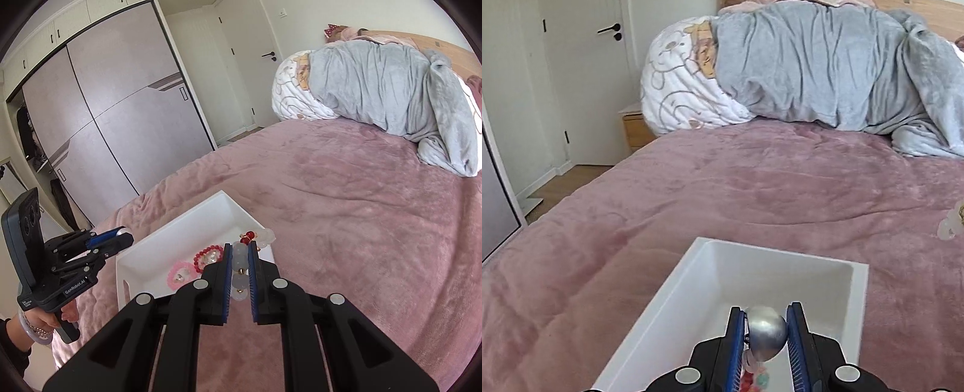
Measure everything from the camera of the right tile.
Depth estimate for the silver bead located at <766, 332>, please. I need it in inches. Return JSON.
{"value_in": 4.2}
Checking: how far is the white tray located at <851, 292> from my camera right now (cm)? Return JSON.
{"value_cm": 25.5}
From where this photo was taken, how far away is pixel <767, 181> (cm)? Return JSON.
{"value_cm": 66.7}
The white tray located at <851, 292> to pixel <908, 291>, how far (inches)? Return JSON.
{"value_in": 6.3}
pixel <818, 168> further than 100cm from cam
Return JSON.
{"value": false}
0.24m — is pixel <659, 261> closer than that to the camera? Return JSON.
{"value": false}
